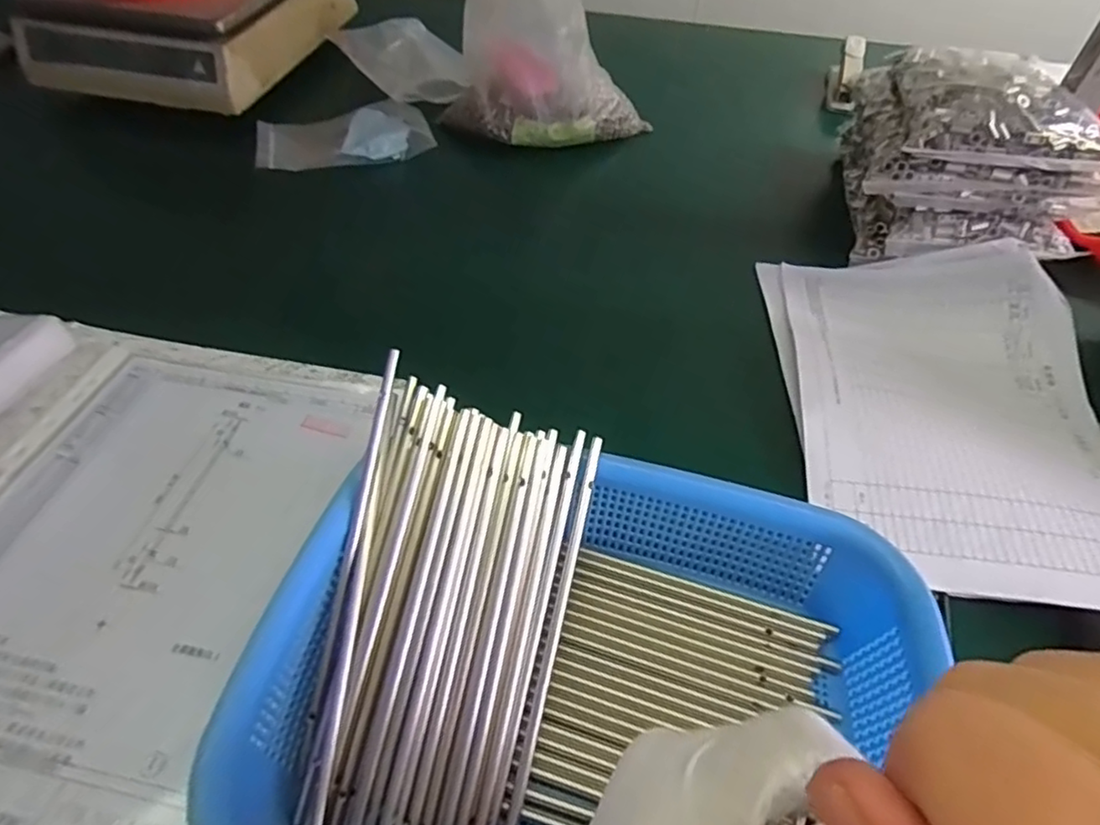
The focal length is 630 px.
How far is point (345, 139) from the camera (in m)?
0.690
